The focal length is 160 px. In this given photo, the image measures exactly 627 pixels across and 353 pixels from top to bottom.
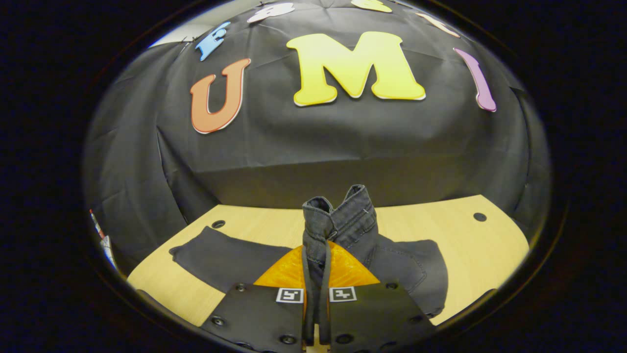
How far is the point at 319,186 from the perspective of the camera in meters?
0.591

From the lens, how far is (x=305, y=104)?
1.499ft

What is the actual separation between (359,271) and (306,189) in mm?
526

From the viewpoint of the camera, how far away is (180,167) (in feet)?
2.108

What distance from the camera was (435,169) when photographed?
448 millimetres

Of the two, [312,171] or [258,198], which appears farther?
[258,198]

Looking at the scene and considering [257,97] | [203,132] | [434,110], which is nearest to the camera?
[434,110]

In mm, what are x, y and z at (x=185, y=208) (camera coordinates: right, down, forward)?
(-821, 202, 741)

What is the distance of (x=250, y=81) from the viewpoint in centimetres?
45.9

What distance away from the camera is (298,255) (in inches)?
4.42

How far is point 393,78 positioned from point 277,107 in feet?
1.357

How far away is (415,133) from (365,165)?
0.227 meters

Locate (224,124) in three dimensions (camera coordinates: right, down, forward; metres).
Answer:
(-0.380, -0.269, 0.548)

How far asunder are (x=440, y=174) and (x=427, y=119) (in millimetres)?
232

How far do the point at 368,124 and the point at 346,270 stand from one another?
48.2 centimetres

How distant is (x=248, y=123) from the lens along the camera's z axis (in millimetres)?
521

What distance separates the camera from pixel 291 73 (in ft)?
1.399

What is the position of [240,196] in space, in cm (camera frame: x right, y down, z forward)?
(-35.6, 8.8, 69.9)

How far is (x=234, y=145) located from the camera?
57.3cm

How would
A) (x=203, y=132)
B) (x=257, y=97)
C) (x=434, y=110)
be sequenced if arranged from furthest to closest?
(x=203, y=132) → (x=257, y=97) → (x=434, y=110)

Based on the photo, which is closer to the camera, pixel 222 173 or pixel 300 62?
pixel 300 62

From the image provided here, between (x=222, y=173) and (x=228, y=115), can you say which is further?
(x=222, y=173)

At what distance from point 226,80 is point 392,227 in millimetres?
954
